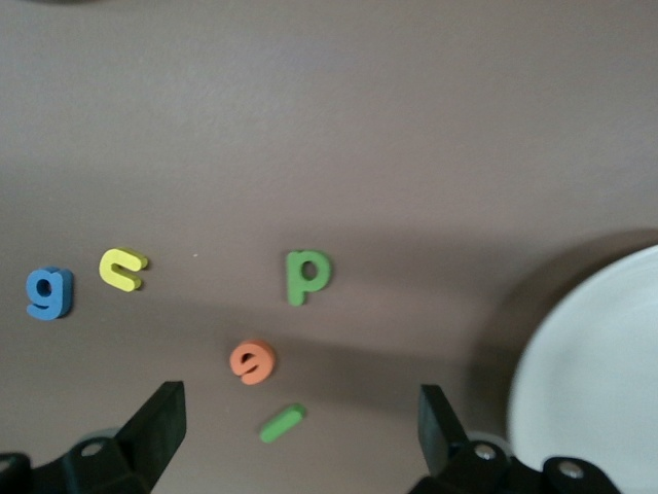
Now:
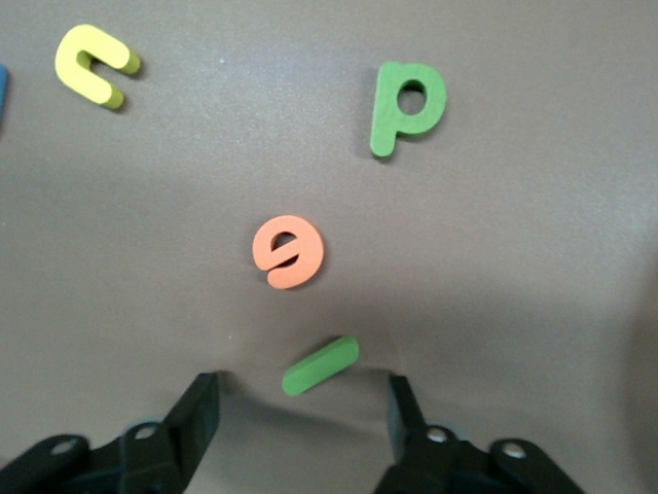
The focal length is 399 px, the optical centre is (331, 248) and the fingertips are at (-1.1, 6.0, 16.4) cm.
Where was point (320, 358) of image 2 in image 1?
[282, 418]
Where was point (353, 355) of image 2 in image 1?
[301, 415]
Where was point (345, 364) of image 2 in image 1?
[298, 421]
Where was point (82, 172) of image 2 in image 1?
[122, 326]
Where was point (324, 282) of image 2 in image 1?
[277, 375]
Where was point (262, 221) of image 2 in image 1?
[234, 345]
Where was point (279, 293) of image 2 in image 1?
[249, 386]
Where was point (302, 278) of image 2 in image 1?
[261, 378]
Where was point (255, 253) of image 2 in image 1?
[232, 366]
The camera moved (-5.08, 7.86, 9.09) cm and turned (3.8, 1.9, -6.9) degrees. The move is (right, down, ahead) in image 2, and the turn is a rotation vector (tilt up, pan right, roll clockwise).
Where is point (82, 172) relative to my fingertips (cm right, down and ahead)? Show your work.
Same point in image 1: (122, 326)
Lens distortion: small
Corrected for the turn = (122, 326) rotated by (-3.8, -1.9, 6.9) degrees = (92, 328)
Shift in y = 328 - 172 = 156 px
Pixels from centre = 328 - 248 = 80 px
Depth = (focal length * move down - pixels from centre * move ahead) / shift = (399 * 7.86 - 80 * 9.09) / 156 = (3136.14 - 727.2) / 156 = 2408.94 / 156 = 15.4 cm
Right of the camera = (x - centre x) * depth / focal length = (82 - 331) * 15.4 / 399 = -9.6 cm
Down from the camera = (y - centre y) * depth / focal length = (172 - 248) * 15.4 / 399 = -2.9 cm
Offset = (right, down, depth) - fingertips = (-9.6, -2.9, 15.4) - (-1.1, 6.0, 16.4) = (-8.5, -8.9, -1.0) cm
Would closing now pinch that exact spot? no
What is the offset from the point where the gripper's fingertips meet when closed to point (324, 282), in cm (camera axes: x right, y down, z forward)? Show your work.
Same point in image 1: (277, 375)
Lens distortion: small
Corrected for the turn = (277, 375) rotated by (-3.8, -1.9, 6.9) degrees = (245, 397)
Shift in y = 397 - 282 = 115 px
Pixels from centre = 397 - 248 = 149 px
Depth = (focal length * move down - pixels from centre * move ahead) / shift = (399 * 7.86 - 149 * 9.09) / 115 = (3136.14 - 1354.41) / 115 = 1781.73 / 115 = 15.5 cm
Right of the camera = (x - centre x) * depth / focal length = (324 - 331) * 15.5 / 399 = -0.3 cm
Down from the camera = (y - centre y) * depth / focal length = (282 - 248) * 15.5 / 399 = 1.3 cm
Offset = (right, down, depth) - fingertips = (-0.3, 1.3, 15.5) - (-1.1, 6.0, 16.4) = (0.8, -4.7, -0.9) cm
Would closing now pinch that exact spot? no
